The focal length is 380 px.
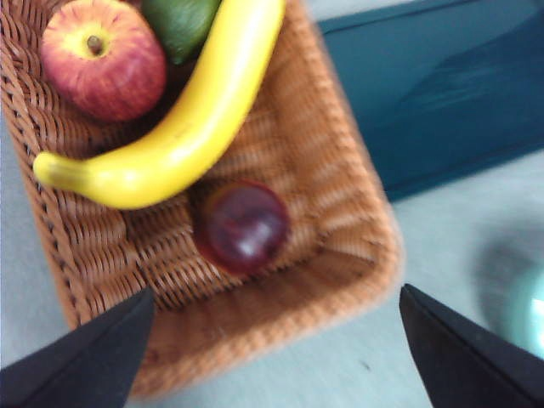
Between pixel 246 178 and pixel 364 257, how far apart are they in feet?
0.345

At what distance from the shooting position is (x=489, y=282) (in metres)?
0.317

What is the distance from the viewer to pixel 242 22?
24.5 centimetres

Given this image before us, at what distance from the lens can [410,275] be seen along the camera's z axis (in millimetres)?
307

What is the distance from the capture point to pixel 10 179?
27.1 centimetres

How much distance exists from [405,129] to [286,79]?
113 mm

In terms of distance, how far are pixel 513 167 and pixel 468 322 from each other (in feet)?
0.974

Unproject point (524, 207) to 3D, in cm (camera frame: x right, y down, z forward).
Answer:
(21.1, 0.3, 33.4)

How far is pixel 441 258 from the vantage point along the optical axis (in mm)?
314

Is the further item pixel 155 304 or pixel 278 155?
pixel 278 155

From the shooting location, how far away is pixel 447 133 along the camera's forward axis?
33.1 cm

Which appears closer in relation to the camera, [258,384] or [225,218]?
[225,218]

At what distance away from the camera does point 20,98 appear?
22.0 cm

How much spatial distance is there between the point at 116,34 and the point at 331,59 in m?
0.174

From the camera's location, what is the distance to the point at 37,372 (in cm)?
7.7

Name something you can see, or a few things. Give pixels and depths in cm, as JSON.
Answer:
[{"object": "plum", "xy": [244, 226], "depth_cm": 22.4}, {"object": "red apple", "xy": [103, 59], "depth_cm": 21.9}, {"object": "wicker basket", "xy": [340, 213], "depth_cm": 27.0}, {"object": "yellow banana", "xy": [179, 137], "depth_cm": 24.2}, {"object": "green fruit", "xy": [179, 20], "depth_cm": 25.0}]

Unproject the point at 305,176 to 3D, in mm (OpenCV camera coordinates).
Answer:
(20, -21, 288)

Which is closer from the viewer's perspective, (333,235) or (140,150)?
(140,150)
